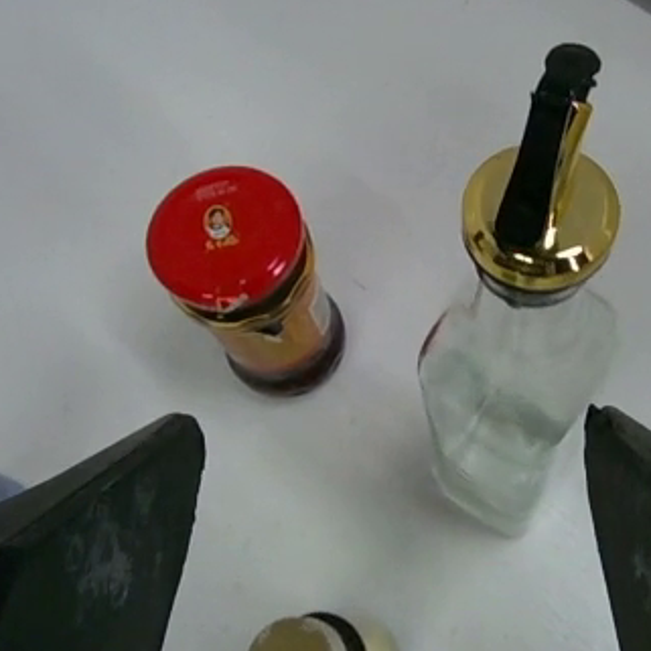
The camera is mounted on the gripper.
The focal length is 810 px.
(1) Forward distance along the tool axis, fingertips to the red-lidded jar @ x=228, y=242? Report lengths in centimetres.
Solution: The red-lidded jar @ x=228, y=242: 15.3cm.
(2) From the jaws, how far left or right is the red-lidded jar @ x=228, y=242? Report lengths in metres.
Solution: Approximately 0.071m left.
